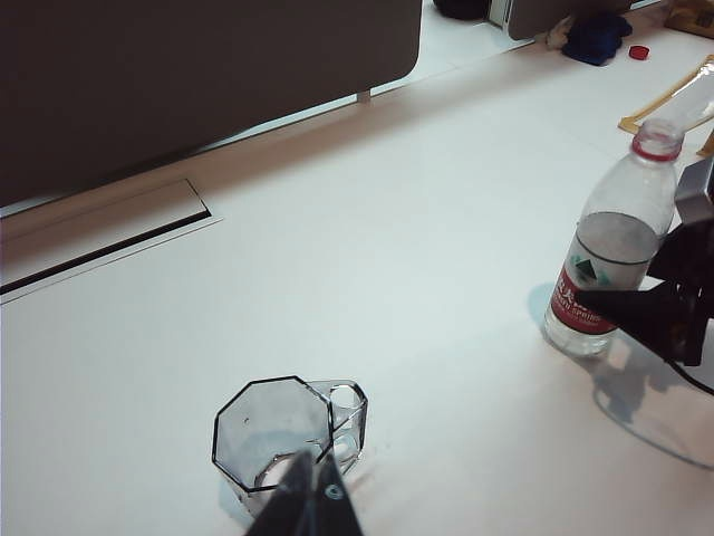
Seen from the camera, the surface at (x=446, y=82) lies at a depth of 0.877 m.
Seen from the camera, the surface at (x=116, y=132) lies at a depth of 0.636 m.
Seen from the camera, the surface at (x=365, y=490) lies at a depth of 0.404 m.
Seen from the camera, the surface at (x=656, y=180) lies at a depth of 0.361 m.
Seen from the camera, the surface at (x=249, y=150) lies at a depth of 0.742 m.
